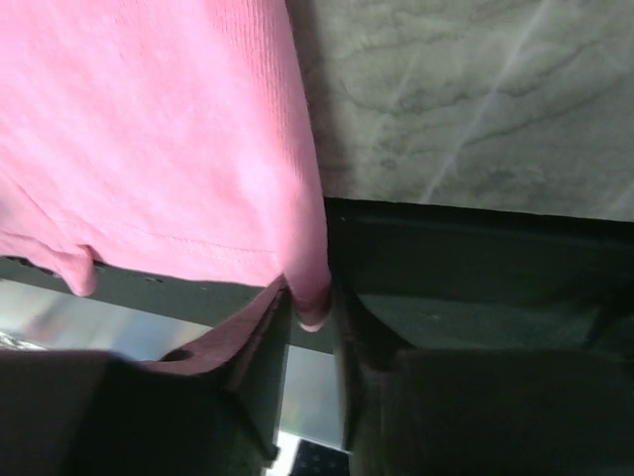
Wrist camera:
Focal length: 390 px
Where along the depth axis is the surface at (246, 150), counting from the camera (inches)? Digits only.
3.8

Quick sanity check: the surface at (123, 151) more than 10in out from the camera?
no

Between the surface at (524, 25) and the surface at (122, 31), what's the distance (inches)? Digits only.
3.2

Looking at this photo, what's the depth of the surface at (122, 31) (inches)? Digits only.
3.4

Distance, the surface at (123, 151) to the surface at (134, 233) (inches)? Digits only.
1.8

I want the one farther from the camera, the surface at (524, 25) or the surface at (469, 300).
surface at (469, 300)

For this image, determine the depth of the surface at (419, 51). I need it in inches. Digits only.
2.8

How far apart are the surface at (469, 300) and the surface at (246, 150) in real space, point to point (inches)? Digits only.
3.4

